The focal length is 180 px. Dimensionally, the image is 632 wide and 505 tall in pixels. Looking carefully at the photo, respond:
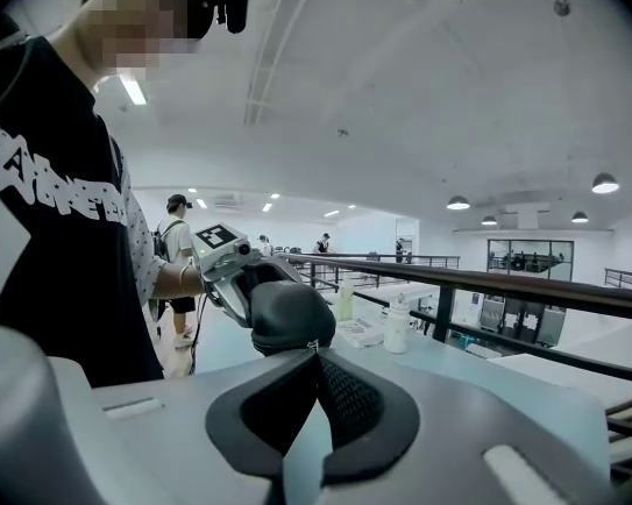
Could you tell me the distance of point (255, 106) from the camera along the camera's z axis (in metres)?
2.424

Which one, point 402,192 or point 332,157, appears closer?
point 332,157

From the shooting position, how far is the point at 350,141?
11.054 feet

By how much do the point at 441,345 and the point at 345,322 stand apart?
1.303ft

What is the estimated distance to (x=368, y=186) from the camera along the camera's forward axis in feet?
14.025

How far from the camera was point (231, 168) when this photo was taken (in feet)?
10.071

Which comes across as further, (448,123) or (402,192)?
(402,192)

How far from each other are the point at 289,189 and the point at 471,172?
15.020 ft

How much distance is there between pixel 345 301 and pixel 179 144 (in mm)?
3914

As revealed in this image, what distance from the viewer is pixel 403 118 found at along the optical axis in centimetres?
256.1

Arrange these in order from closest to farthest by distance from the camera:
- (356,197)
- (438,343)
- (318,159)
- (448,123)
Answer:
(438,343) → (448,123) → (318,159) → (356,197)

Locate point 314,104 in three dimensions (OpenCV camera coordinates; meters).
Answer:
(-0.024, -2.549, 2.524)

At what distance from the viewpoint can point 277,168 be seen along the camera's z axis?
3.414m

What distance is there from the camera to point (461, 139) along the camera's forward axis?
2583 millimetres

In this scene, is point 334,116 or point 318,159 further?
point 318,159

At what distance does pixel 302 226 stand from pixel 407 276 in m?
6.450

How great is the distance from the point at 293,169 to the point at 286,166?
0.160 meters

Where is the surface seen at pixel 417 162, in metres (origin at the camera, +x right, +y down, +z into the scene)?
(2.398, -2.171, 3.609)

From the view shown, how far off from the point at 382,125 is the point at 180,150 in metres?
3.812

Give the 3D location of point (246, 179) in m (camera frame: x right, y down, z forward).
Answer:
(-1.390, -1.461, 3.256)

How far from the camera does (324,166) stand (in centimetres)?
372.9

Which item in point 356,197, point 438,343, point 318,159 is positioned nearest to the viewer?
point 438,343

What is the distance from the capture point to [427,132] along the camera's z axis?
8.880ft
